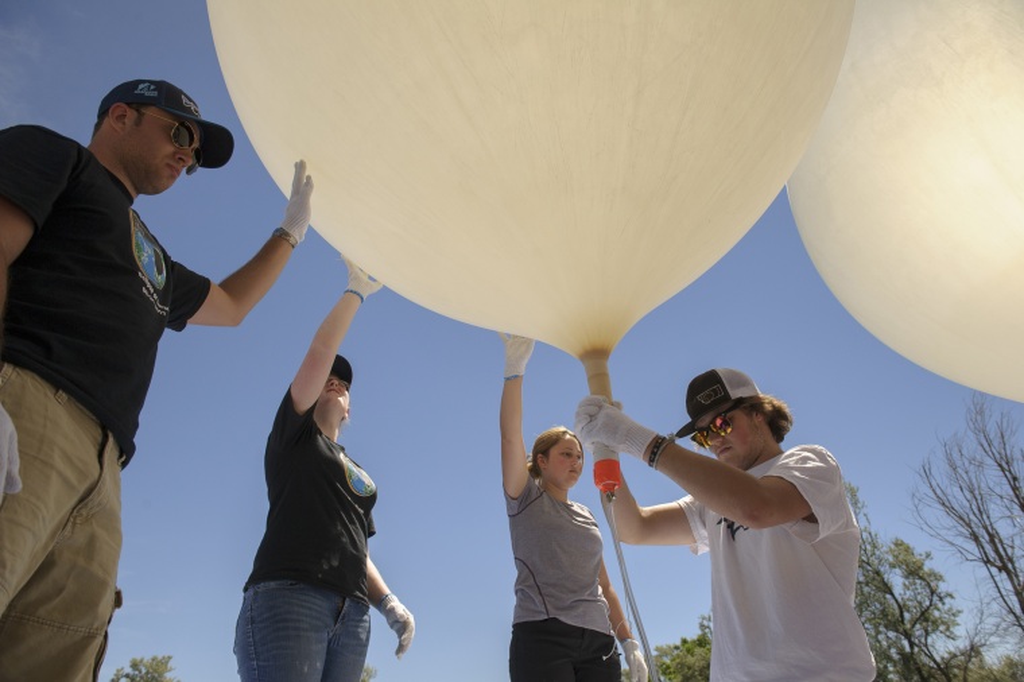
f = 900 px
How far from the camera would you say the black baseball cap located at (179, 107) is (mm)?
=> Around 1564 millimeters
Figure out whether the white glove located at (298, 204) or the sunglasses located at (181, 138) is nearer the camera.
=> The sunglasses
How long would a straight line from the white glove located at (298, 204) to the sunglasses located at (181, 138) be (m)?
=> Around 0.301 meters
